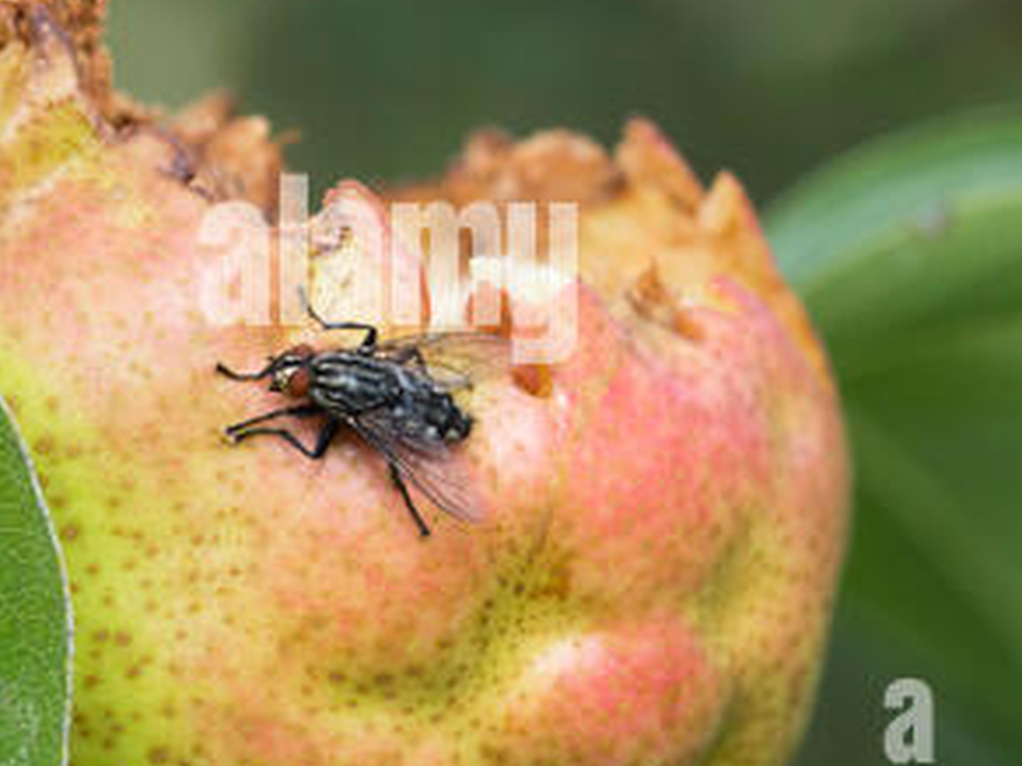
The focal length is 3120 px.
I want to know how far the fly at (386, 403) is from the camera. In metres, please.
0.155
The fly at (386, 403), length end to end in metres?
0.013
